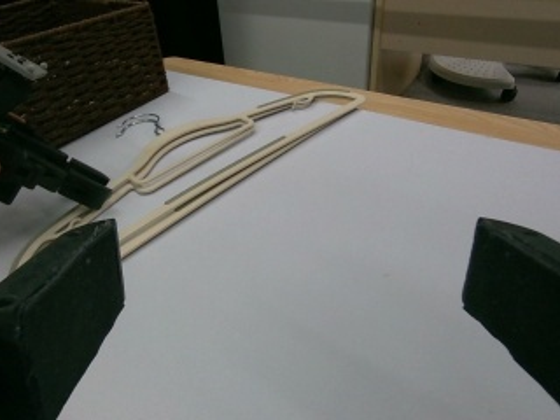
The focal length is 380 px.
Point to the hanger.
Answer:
(238, 165)

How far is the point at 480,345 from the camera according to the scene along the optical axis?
0.22 m

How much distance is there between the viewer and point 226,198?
347 mm

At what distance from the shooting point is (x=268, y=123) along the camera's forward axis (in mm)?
451

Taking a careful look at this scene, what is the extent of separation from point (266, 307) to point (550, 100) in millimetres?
1919

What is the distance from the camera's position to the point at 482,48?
4.229 feet

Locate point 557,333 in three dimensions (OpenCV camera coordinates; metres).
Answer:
(0.052, 0.023, 0.074)

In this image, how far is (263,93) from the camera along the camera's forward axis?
20.52 inches

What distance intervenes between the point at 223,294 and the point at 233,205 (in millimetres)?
98

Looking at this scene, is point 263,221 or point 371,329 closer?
point 371,329

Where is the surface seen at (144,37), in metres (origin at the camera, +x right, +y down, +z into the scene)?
(-0.179, -0.227, 0.489)

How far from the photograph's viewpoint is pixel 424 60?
6.403 feet

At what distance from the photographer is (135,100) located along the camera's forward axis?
507mm

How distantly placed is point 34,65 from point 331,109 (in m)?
0.31

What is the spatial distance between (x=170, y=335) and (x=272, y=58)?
5.248ft

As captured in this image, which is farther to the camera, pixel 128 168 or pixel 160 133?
pixel 160 133

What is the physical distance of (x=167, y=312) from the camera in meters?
0.26

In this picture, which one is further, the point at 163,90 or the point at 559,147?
the point at 163,90
